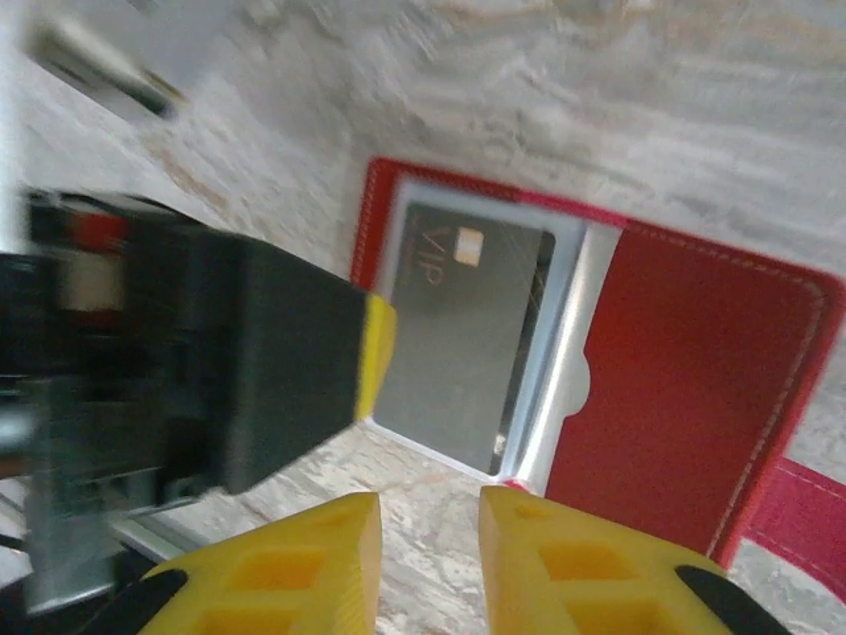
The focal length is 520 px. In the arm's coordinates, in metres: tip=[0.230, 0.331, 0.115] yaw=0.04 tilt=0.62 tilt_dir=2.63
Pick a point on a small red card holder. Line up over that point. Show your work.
Small red card holder: at (711, 336)
Going straight down, the gripper lands at: (574, 388)
Error right in the picture: about 0.041 m
Error up in the picture: about 0.020 m
Picture right, in the arm's axes = (cos(yaw), sin(yaw)) = (cos(0.04), sin(0.04)) = (0.999, 0.040)
Picture up, in the arm's axes = (-sin(yaw), cos(yaw)) = (-0.040, 0.999)
Move = error right * picture right + error up * picture up = 0.041 * (0.999, 0.040) + 0.020 * (-0.040, 0.999) = (0.040, 0.022) m
Goal = tip + move = (0.230, 0.331) + (0.040, 0.022) = (0.270, 0.353) m
Length of the move = sqrt(0.040^2 + 0.022^2) = 0.046 m
Already lined up (within 0.02 m)? 0.046 >= 0.02, so no
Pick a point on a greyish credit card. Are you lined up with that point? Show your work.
Greyish credit card: at (471, 271)
Going straight down, the gripper lands at: (574, 388)
Error right in the picture: about -0.036 m
Error up in the picture: about 0.038 m
Picture right, in the arm's axes = (cos(yaw), sin(yaw)) = (cos(0.04), sin(0.04)) = (0.999, 0.040)
Picture up, in the arm's axes = (-sin(yaw), cos(yaw)) = (-0.040, 0.999)
Move = error right * picture right + error up * picture up = -0.036 * (0.999, 0.040) + 0.038 * (-0.040, 0.999) = (-0.037, 0.037) m
Goal = tip + move = (0.230, 0.331) + (-0.037, 0.037) = (0.193, 0.368) m
Length of the move = sqrt((-0.037)^2 + 0.037^2) = 0.052 m
Lined up (within 0.02 m)? 0.052 >= 0.02, so no
